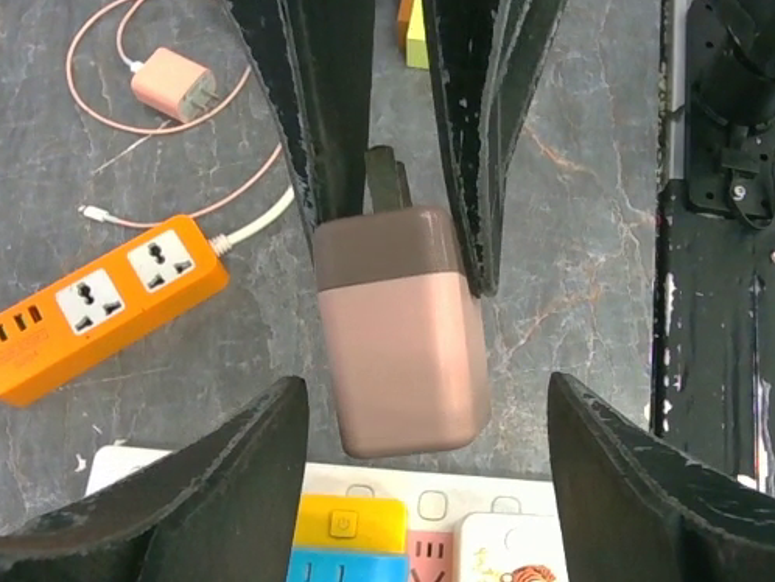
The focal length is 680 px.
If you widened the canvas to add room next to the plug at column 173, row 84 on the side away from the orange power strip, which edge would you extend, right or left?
right

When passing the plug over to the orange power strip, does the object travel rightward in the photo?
no

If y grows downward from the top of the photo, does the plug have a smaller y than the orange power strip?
yes

